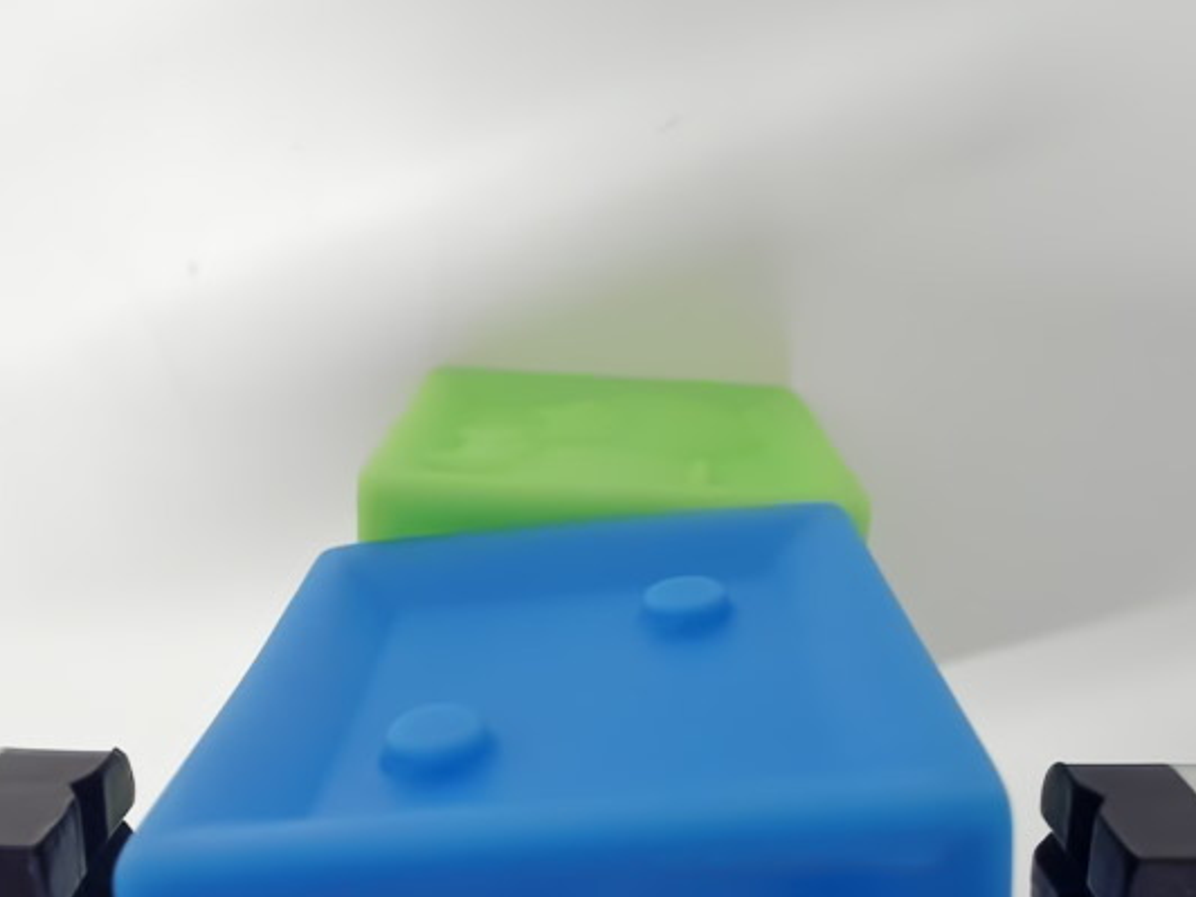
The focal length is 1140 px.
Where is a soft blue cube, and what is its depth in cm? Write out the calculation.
Location: (650, 769)
Edge pixels: (187, 764), (988, 764)
Size in the image = 988 - 187 = 801 px
Real size: about 5.4 cm
Distance from the camera = focal length * real size / size in the image = 1140 * 5.4 / 801 = 7.7 cm
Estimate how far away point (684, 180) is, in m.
0.157
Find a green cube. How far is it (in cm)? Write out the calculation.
Location: (495, 448)
Edge pixels: (377, 454), (833, 448)
Size in the image = sqrt((833 - 377)^2 + (454 - 448)^2) = 456 px
Real size: about 5.5 cm
Distance from the camera = focal length * real size / size in the image = 1140 * 5.5 / 456 = 13.8 cm
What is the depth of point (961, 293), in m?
0.161
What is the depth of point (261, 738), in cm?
8.2
